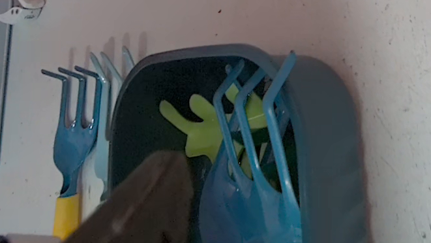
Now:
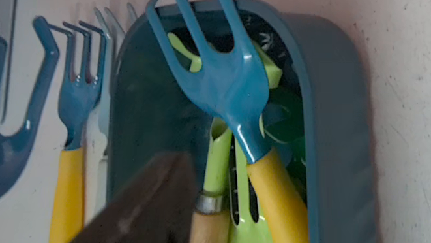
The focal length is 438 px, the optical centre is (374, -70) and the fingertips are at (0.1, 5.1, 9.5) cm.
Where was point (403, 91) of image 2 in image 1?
[390, 123]
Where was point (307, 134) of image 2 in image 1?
[300, 169]
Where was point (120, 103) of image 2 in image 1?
[118, 148]
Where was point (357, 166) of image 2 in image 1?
[350, 201]
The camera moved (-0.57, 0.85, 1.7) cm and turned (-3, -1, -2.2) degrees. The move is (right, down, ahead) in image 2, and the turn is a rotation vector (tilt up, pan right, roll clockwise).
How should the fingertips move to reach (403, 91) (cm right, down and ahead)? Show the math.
Match in image 1: (390, 123)
Lens distortion: small, but non-square pixels can throw off triangulation
Depth by eye ~ 24.0 cm
Right of the camera ~ 1.6 cm
Down from the camera ~ 8.2 cm
From the fingertips = (right, down, depth) - fingertips = (1.6, 8.2, 24.0) - (0.1, 5.1, 9.5) = (1.5, 3.1, 14.5) cm
Between the fingers? no
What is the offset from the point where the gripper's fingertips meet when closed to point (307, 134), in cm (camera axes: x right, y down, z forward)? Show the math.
Match in image 1: (300, 169)
Lens distortion: small
With the camera's turn undone = (300, 169) rotated by (3, 1, 2.2) degrees = (301, 137)
Disparity in x = 301 - 307 = -6 px, too small to triangulate
Depth by eye ~ 18.8 cm
Right of the camera ~ -2.8 cm
Down from the camera ~ 8.1 cm
From the fingertips = (right, down, depth) - fingertips = (-2.8, 8.1, 18.8) - (0.1, 5.1, 9.5) = (-2.9, 3.0, 9.3) cm
Between the fingers? no
